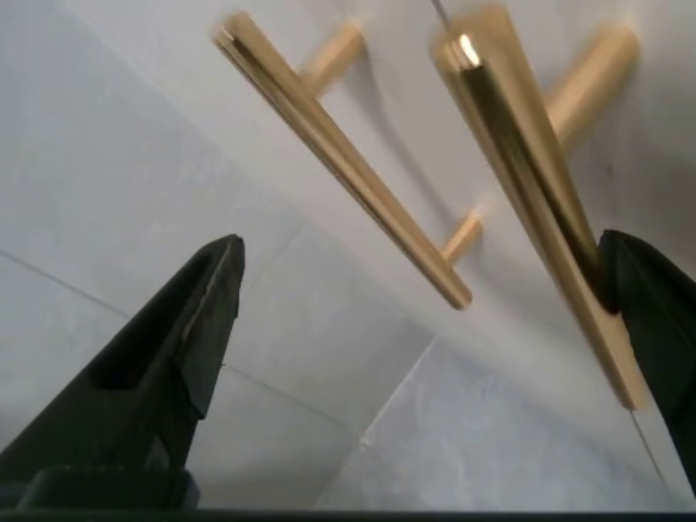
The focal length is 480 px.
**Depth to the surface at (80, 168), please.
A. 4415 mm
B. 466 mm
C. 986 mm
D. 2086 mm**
B. 466 mm

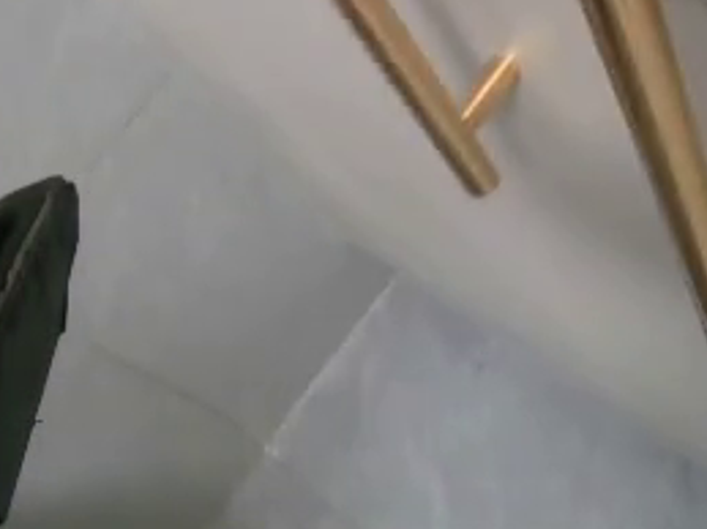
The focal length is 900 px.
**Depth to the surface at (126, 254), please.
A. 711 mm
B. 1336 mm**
A. 711 mm

